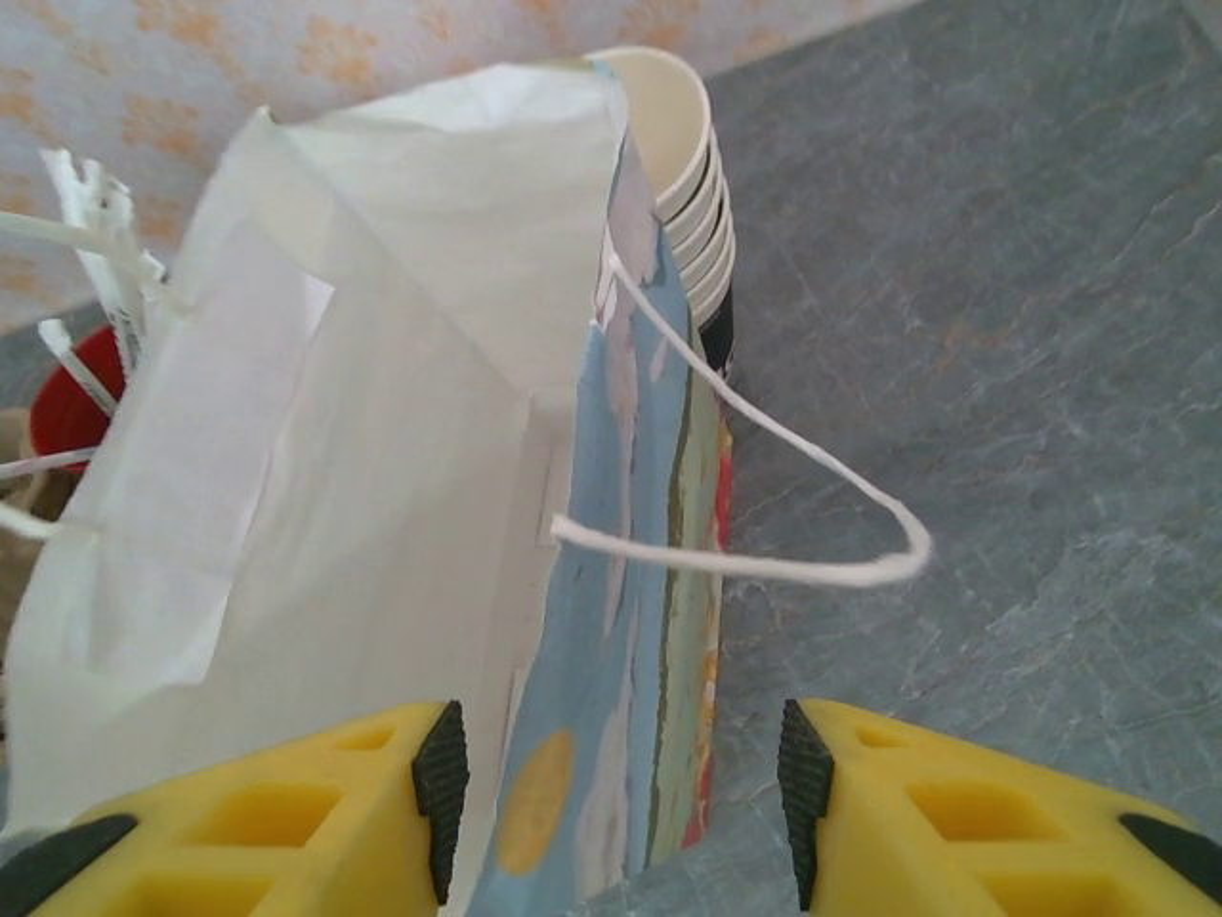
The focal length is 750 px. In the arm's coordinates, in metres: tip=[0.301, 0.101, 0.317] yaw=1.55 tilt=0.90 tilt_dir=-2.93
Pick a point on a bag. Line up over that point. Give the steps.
Bag: at (302, 539)
Spot straight below the gripper: (796, 765)
Offset right in the image ≈ -0.139 m
Offset up in the image ≈ 0.067 m
Image right, in the arm's axes = (cos(yaw), sin(yaw)) = (cos(1.55), sin(1.55)) = (0.021, 1.000)
Image up, in the arm's axes = (-sin(yaw), cos(yaw)) = (-1.000, 0.021)
Move = offset right × image right + offset up × image up = -0.139 × (0.021, 1.000) + 0.067 × (-1.000, 0.021) = (-0.070, -0.138) m
Target = tip + move = (0.301, 0.101) + (-0.070, -0.138) = (0.231, -0.037) m
Length of the move = √((-0.070)² + (-0.138)²) = 0.155 m
Already lined up (within 0.02 m)? 0.155 ≥ 0.02, so no
